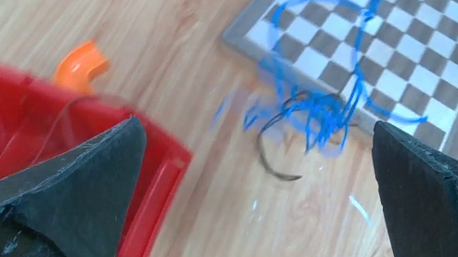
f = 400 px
Prompt: After turning this image 90 degrees to the left, is the chessboard @ (437, 32) in the bottom or top half?
[a] bottom
[b] top
Response: [b]

Prompt: Would the NumPy slice img[:, img.shape[1] // 2:] include the part of the chessboard @ (437, 32)?
[a] yes
[b] no
Response: [a]

